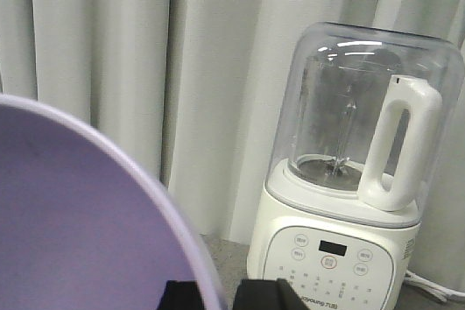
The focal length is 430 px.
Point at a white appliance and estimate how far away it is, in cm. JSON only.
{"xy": [404, 95], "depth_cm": 47.3}
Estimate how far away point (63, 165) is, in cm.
13.5
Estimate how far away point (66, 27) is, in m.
0.686
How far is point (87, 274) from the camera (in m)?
0.161
